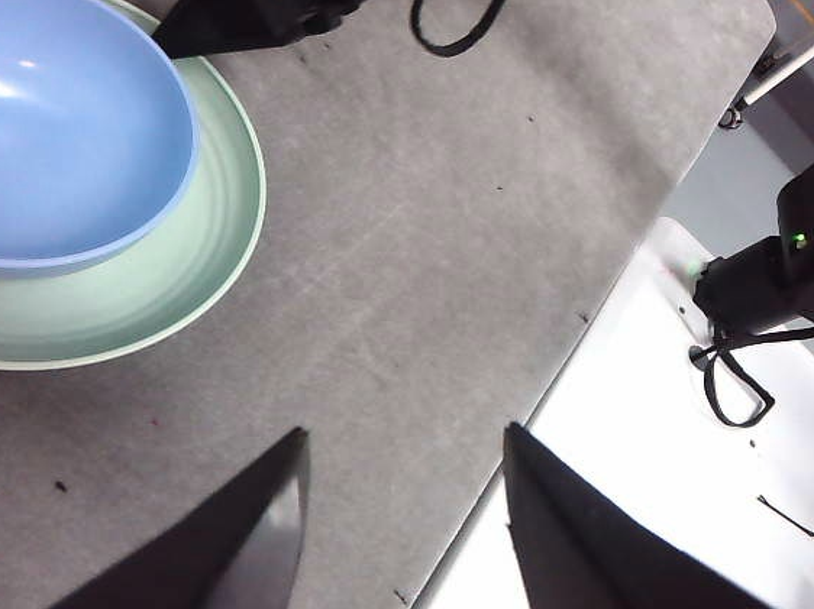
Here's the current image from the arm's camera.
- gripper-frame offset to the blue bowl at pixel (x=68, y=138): left 16.1cm, up 2.8cm, forward 21.2cm
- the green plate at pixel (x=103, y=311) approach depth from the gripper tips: 16.0cm
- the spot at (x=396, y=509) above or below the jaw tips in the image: below
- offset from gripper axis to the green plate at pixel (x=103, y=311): left 13.3cm, down 3.9cm
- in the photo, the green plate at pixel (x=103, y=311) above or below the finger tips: above
